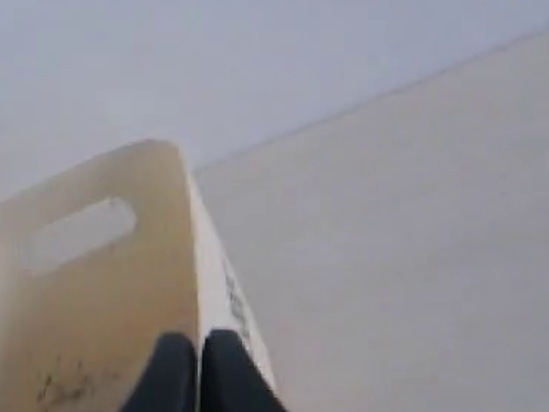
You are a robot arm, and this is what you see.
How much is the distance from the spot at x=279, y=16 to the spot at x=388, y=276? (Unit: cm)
26.1 centimeters

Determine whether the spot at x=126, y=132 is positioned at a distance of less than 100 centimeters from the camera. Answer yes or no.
yes

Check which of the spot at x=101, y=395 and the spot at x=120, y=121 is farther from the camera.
the spot at x=120, y=121

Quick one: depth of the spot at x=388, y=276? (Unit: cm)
47.7 centimeters

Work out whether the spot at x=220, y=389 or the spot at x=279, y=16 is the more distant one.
the spot at x=279, y=16

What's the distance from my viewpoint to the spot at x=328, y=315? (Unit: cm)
46.8 centimeters

